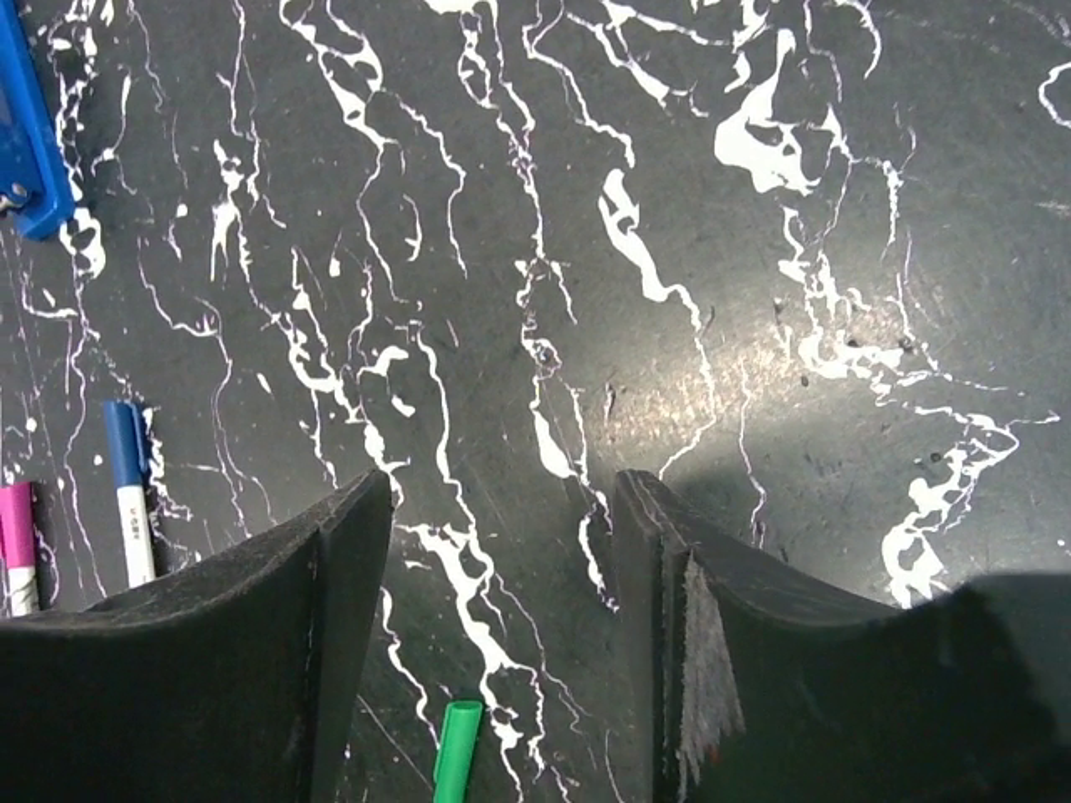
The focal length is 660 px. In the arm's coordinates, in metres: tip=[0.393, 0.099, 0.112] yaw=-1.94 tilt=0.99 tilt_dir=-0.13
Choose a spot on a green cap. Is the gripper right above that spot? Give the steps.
Green cap: pixel (456, 743)
Spot straight below the gripper: (599, 471)
Gap right in the picture ≈ -0.052 m
Gap up in the picture ≈ -0.101 m
Picture right, in the arm's axes = (cos(yaw), sin(yaw)) = (cos(-1.94), sin(-1.94)) = (-0.361, -0.933)
Picture up, in the arm's axes = (-sin(yaw), cos(yaw)) = (0.933, -0.361)
Move = gap right × picture right + gap up × picture up = -0.052 × (-0.361, -0.933) + (-0.101) × (0.933, -0.361) = (-0.075, 0.085) m
Target = tip + move = (0.393, 0.099) + (-0.075, 0.085) = (0.318, 0.184) m
Length of the move = √((-0.075)² + 0.085²) = 0.113 m
Lined up (within 0.02 m)? 0.113 ≥ 0.02, so no
